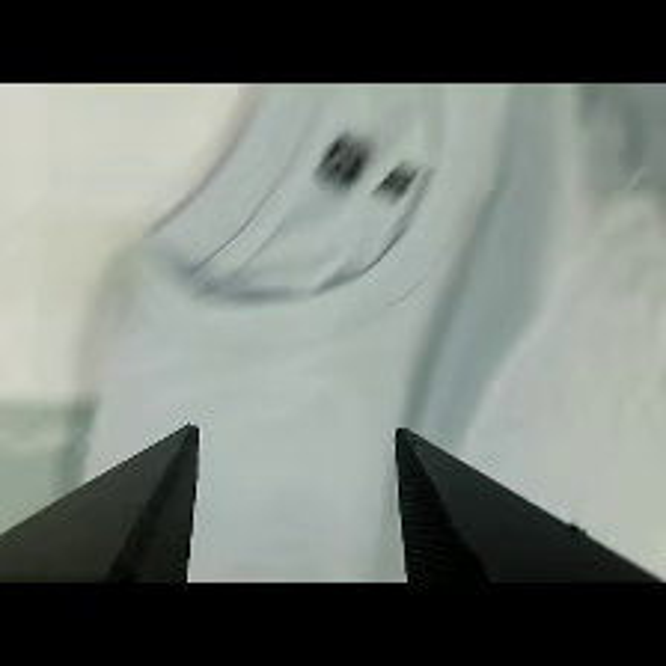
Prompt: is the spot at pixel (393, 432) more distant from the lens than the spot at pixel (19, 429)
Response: Yes.

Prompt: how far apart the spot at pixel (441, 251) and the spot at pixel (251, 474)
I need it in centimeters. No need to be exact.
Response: About 13 cm.

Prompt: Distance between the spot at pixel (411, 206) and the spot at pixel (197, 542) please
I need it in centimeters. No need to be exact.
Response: About 18 cm.

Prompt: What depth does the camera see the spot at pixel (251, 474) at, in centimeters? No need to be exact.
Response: About 32 cm.

